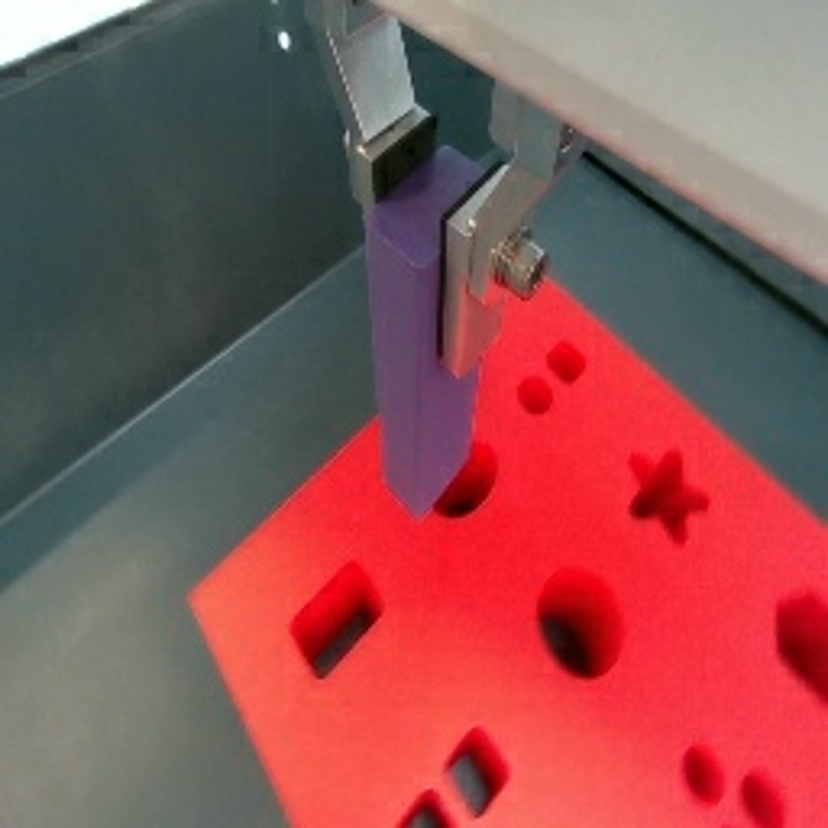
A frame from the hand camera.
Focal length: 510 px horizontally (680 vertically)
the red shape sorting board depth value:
21.7 centimetres.
